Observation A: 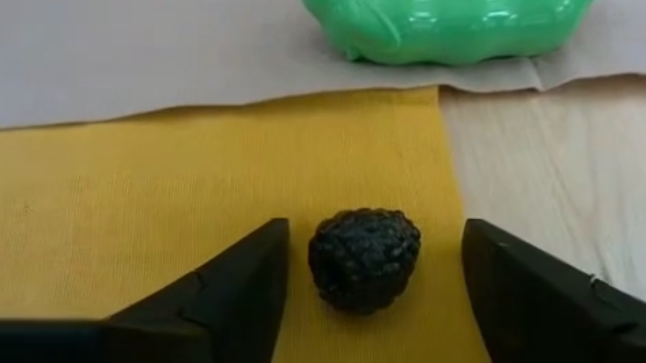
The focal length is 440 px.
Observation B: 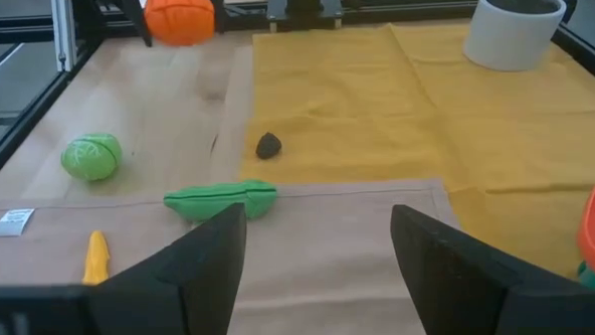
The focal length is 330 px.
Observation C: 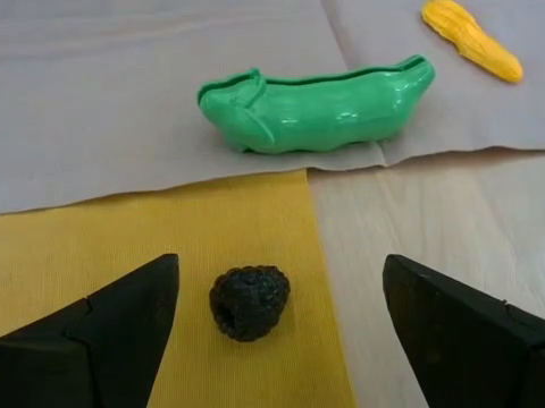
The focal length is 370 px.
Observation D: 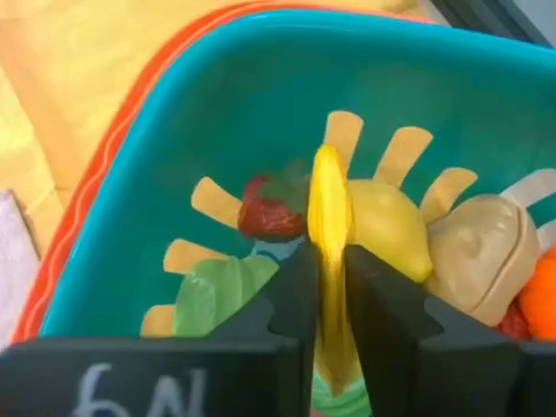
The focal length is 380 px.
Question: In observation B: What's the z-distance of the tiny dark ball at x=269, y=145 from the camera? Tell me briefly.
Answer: Close to 33.6 cm.

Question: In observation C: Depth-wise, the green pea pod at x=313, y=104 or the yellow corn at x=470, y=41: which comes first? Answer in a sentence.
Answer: That would be the green pea pod.

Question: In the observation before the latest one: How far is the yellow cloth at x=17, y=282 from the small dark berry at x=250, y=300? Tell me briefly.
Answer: Around 8.3 cm.

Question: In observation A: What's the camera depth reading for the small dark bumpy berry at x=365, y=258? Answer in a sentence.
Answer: It's roughly 9.4 cm from the lens.

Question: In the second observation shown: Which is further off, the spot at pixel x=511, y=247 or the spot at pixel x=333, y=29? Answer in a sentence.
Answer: The spot at pixel x=333, y=29 is further away.

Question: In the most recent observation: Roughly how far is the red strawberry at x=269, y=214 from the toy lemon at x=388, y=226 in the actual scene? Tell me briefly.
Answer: Somewhere around 5.1 cm.

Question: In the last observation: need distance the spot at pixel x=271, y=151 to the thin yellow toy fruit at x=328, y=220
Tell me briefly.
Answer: Around 5.9 cm.

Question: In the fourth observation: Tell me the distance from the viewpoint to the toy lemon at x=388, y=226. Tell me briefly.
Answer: About 14.5 cm from the camera.

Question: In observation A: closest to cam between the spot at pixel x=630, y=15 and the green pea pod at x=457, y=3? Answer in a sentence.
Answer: The green pea pod at x=457, y=3 is closer to the camera.

